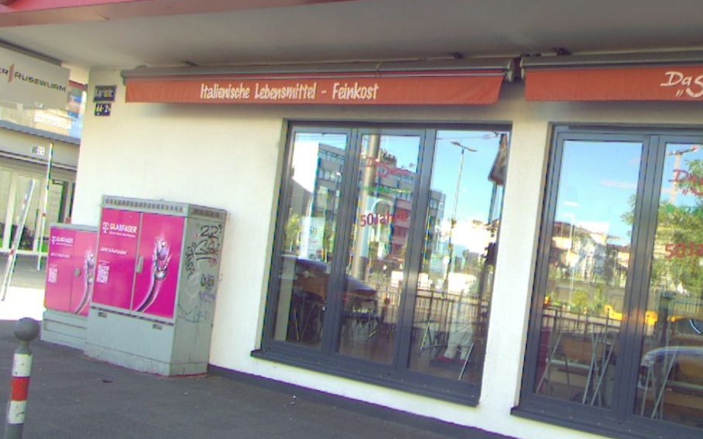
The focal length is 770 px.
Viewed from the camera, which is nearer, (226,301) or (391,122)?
(391,122)

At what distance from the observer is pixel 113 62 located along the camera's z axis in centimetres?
969

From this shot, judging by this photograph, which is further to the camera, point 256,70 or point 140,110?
point 140,110

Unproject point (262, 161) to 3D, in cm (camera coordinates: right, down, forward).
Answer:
(-89, -57, 831)

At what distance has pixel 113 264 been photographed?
8.78 metres

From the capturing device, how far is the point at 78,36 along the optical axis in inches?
344

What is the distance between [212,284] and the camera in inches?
331

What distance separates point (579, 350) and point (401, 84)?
9.02 feet

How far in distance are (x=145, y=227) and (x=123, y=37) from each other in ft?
6.13

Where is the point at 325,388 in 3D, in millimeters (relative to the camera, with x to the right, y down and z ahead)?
(-236, 1570, 7441)

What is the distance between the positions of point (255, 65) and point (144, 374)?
10.9 ft

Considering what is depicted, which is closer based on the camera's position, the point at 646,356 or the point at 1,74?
the point at 646,356

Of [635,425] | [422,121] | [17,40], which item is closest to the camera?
[635,425]

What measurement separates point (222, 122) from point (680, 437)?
570 centimetres

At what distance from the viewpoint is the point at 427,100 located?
262 inches

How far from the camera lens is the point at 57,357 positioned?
8.77 meters

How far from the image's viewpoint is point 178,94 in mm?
8662

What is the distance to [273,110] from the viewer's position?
8288mm

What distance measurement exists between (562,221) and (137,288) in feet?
14.9

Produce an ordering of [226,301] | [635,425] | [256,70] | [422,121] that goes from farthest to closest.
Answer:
[226,301] → [256,70] → [422,121] → [635,425]

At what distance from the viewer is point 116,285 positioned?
8.71 m

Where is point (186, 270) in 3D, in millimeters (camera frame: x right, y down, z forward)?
(-1641, 516, 8175)

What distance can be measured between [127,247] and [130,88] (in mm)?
1734
